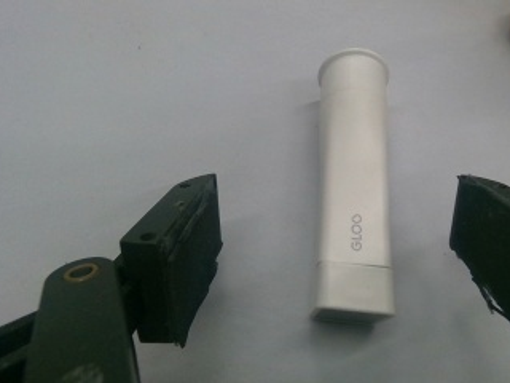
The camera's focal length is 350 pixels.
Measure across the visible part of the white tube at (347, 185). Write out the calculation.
Actual size ≈ 1.9 cm
Endpoints: (322, 185), (386, 185)
Apparent size = 386 − 322 = 64 px
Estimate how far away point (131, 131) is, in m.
0.129
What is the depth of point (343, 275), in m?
0.088
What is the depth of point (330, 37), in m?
0.166
